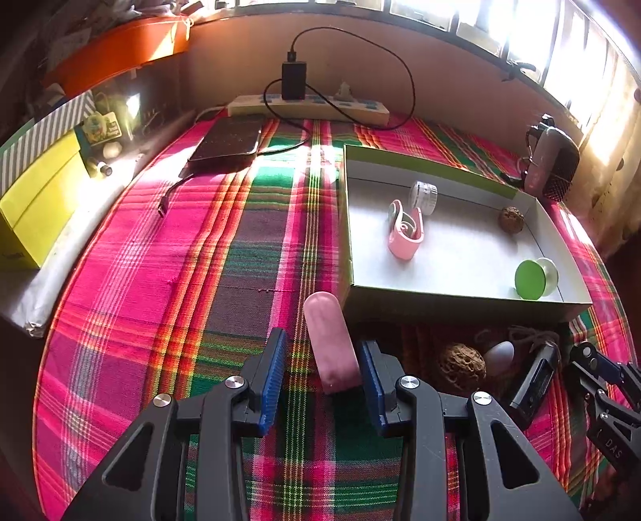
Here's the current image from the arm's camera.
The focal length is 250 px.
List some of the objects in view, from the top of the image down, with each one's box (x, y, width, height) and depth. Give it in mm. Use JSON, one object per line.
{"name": "black power adapter", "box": [281, 50, 25, 50], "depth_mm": 280}
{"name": "white power strip", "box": [227, 94, 162, 32], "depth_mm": 315}
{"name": "black plastic device", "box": [187, 115, 77, 58], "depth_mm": 233}
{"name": "white box", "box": [339, 145, 253, 180], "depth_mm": 198}
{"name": "white plastic cap", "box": [408, 181, 29, 35], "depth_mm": 178}
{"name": "pink clip", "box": [388, 200, 36, 60], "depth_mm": 167}
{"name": "brown walnut", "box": [498, 207, 26, 27], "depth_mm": 190}
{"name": "pink eraser", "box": [303, 291, 58, 103], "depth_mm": 106}
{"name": "brown walnut", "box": [437, 343, 49, 51], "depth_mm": 96}

